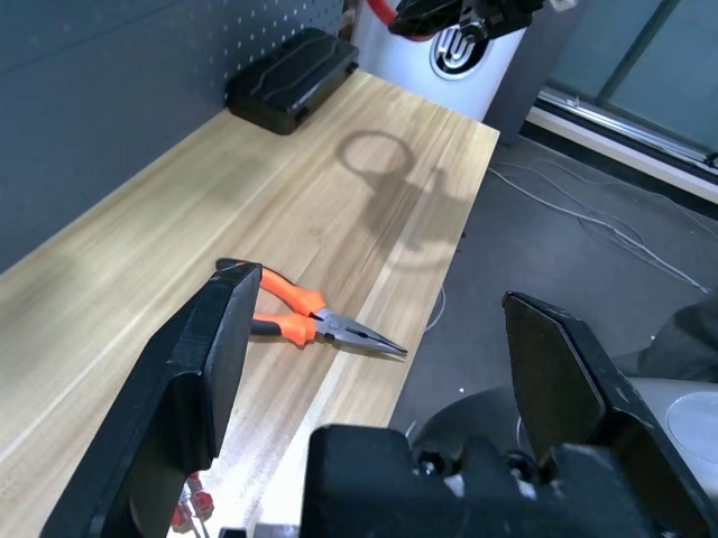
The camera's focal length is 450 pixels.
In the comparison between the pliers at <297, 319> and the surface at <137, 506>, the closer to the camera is the surface at <137, 506>.
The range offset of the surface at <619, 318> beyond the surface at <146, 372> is 1.205 meters.
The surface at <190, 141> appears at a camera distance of 0.447 meters.
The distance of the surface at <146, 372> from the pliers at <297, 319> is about 0.252 meters.
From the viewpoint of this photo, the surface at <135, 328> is 0.321 meters away.
